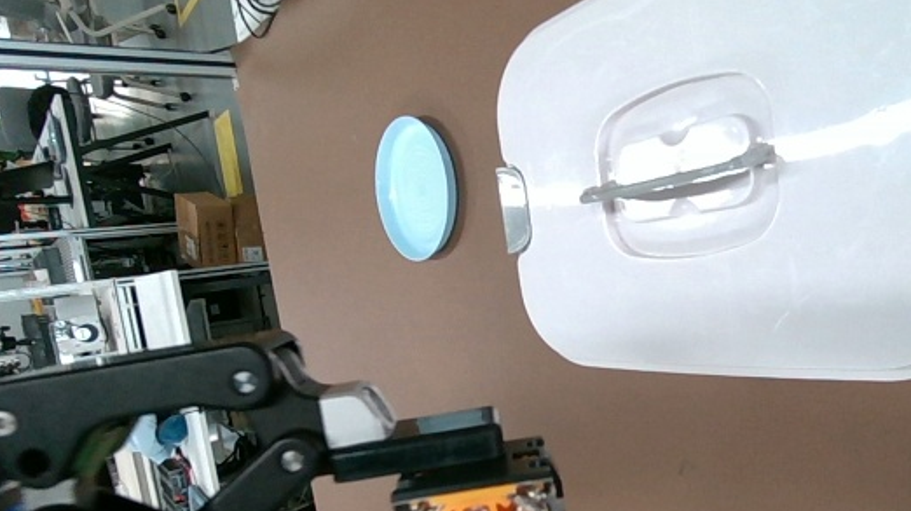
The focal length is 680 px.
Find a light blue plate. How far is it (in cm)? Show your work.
Location: (417, 192)
Opposite edges: (416, 119), (416, 260)
Span in pixels = 260 - 119 = 141 px
True span: about 18.4 cm
Depth = focal length * true span / span in pixels = 680 * 18.4 / 141 = 88.7 cm
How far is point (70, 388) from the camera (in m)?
0.18
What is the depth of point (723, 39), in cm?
35.4
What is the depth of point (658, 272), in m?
0.42
